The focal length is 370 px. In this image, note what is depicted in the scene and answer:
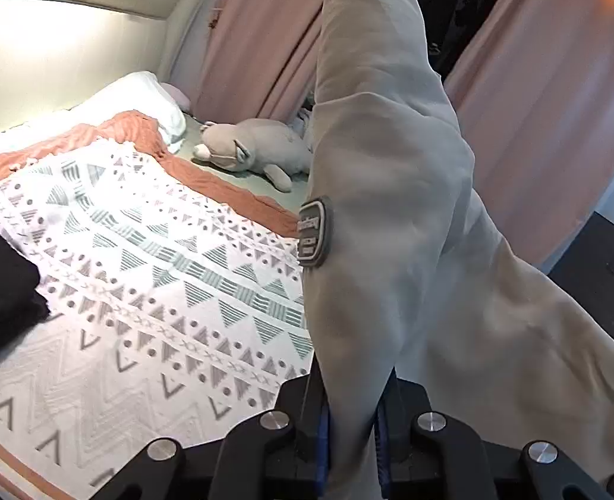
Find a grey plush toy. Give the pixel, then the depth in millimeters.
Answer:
(257, 148), 1294 millimeters

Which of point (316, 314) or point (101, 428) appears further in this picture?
point (101, 428)

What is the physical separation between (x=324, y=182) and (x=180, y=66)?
5.788 feet

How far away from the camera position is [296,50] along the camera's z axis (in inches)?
58.00

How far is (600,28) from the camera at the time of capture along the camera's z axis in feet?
4.046

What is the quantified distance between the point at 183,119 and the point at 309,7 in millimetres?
743

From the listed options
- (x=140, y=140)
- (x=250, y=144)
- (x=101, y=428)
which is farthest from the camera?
(x=250, y=144)

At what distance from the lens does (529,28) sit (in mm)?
1312

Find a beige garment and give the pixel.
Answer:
(393, 186)

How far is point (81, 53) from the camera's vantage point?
2.731 feet

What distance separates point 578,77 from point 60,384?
7.482 ft

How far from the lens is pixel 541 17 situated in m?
1.275

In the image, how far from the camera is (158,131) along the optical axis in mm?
1144

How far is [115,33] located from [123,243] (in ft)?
2.673

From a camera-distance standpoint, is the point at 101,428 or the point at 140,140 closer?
the point at 101,428

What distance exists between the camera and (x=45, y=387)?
356mm

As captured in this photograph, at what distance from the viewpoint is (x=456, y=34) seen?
1.875m

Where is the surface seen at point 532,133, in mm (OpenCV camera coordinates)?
(1136, -611, 1552)

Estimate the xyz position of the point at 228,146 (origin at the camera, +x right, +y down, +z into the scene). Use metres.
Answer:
(-0.276, -0.357, 1.220)
